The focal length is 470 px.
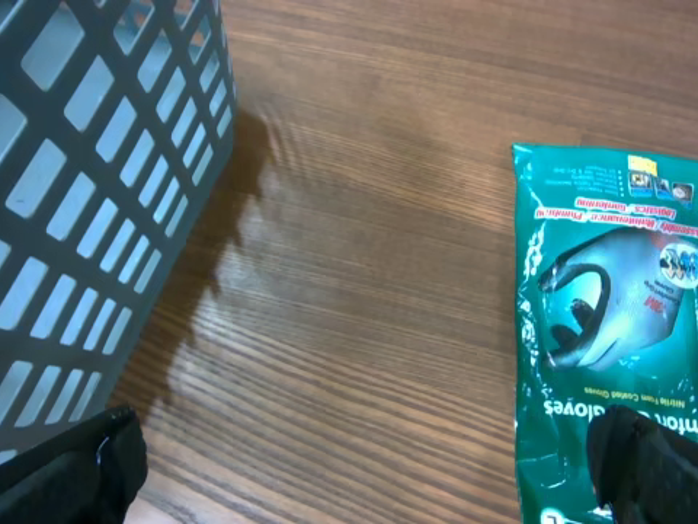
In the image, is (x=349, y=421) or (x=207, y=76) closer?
(x=207, y=76)

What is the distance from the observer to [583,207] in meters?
0.310

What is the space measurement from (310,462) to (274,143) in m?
0.225

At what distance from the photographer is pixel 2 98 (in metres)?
0.140

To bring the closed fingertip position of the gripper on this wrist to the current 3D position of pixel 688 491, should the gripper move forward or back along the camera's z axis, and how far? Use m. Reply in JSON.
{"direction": "back", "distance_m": 0.027}

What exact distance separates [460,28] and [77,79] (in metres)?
0.322

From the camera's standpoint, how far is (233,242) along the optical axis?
1.093ft

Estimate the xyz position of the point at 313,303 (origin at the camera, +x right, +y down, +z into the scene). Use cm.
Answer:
(-2.3, 2.8, 31.7)

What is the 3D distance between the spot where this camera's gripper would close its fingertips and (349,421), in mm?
207

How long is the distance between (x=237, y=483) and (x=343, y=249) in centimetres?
16.1

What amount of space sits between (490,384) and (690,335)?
129 millimetres

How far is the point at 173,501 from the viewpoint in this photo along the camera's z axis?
0.281m

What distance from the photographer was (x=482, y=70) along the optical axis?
0.376m

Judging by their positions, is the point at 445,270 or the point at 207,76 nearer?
the point at 207,76

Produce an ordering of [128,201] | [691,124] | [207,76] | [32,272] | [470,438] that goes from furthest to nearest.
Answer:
1. [691,124]
2. [470,438]
3. [207,76]
4. [128,201]
5. [32,272]

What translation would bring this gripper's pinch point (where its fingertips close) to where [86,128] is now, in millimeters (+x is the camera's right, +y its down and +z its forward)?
(-101, -83, 84)

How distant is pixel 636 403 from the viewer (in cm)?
27.2

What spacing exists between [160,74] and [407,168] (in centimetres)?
18.6

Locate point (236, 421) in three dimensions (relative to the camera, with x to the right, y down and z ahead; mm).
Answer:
(-69, 98, 294)

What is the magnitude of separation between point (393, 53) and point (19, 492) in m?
0.386

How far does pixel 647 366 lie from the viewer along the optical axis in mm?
279

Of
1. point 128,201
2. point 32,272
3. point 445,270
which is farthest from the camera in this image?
point 445,270

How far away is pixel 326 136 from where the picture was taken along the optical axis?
359 millimetres

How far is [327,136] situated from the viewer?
1.179ft

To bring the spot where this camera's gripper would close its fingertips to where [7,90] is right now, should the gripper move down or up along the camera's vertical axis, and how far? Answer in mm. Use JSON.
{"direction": "up", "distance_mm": 84}

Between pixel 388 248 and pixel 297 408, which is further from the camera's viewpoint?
pixel 388 248

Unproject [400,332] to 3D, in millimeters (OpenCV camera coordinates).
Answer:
(34, 46, 308)
